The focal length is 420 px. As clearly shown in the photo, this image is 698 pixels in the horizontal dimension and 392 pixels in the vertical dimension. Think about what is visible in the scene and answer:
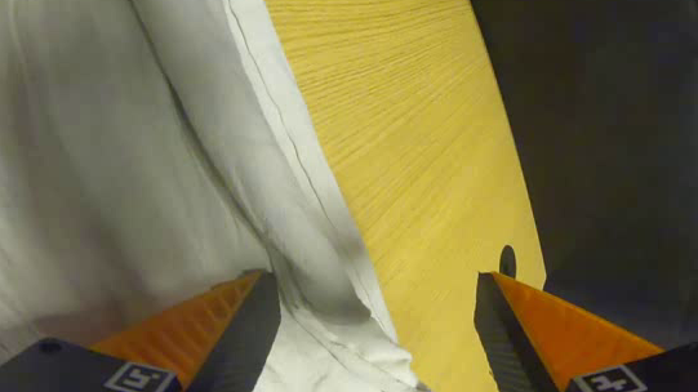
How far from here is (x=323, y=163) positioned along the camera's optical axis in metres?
0.19

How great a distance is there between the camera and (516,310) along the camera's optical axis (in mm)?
119

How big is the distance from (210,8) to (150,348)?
132 mm

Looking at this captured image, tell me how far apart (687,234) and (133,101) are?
0.58 meters

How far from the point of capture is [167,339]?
0.10 m

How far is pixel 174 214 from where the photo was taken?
0.14 metres

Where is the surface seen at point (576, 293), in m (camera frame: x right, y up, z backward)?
(0.350, -0.196, -0.578)

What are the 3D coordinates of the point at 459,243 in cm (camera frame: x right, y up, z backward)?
(8.7, -4.5, -32.4)

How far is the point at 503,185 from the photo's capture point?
0.43 metres

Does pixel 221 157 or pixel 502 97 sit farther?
pixel 502 97

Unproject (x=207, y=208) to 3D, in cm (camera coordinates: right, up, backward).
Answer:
(-5.2, -0.7, -14.7)

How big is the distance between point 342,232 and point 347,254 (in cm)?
1.3

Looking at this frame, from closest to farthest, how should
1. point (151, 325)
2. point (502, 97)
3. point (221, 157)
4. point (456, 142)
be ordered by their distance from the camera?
point (151, 325), point (221, 157), point (456, 142), point (502, 97)

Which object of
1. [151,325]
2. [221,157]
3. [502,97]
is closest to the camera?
[151,325]

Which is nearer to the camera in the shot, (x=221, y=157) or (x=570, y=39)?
(x=221, y=157)

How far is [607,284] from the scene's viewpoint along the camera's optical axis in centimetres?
53.4

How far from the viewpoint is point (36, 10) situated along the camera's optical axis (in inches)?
3.56

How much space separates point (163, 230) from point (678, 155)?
0.49 metres

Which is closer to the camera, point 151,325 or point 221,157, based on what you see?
point 151,325

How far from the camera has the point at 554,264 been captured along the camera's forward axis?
58.0 centimetres

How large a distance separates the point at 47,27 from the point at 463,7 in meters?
0.42

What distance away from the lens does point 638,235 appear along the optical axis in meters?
0.46

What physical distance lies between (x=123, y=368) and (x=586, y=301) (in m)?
0.66
